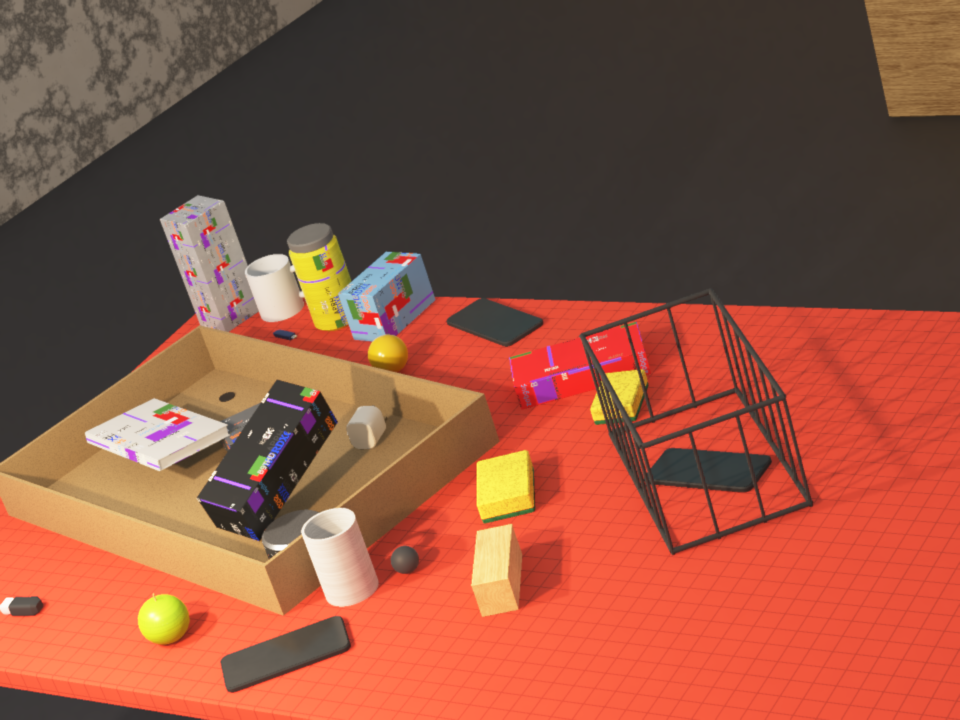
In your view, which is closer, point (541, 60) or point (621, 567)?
point (621, 567)

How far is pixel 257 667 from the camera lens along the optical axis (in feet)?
9.18

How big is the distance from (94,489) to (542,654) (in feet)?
2.90

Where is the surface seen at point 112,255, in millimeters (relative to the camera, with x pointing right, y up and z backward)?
(-870, 247, -5620)

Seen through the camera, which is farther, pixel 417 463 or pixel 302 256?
pixel 302 256

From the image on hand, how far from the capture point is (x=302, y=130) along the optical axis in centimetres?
597.5

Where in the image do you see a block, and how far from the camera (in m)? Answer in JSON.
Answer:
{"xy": [497, 570], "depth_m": 2.763}

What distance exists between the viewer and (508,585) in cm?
274.8

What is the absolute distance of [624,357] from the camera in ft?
10.31

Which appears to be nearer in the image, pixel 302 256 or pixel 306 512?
pixel 306 512

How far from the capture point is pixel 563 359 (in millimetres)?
3180

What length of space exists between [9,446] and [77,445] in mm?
1584

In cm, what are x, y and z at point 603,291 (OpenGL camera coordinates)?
(24.8, 13.8, -476.4)

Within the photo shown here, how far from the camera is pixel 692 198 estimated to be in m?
5.02

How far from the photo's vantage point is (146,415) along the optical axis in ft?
10.93

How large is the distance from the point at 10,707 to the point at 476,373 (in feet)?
4.06

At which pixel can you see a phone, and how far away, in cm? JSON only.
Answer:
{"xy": [284, 654], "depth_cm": 280.6}

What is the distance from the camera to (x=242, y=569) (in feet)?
9.53

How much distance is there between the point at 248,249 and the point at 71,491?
85.00 inches
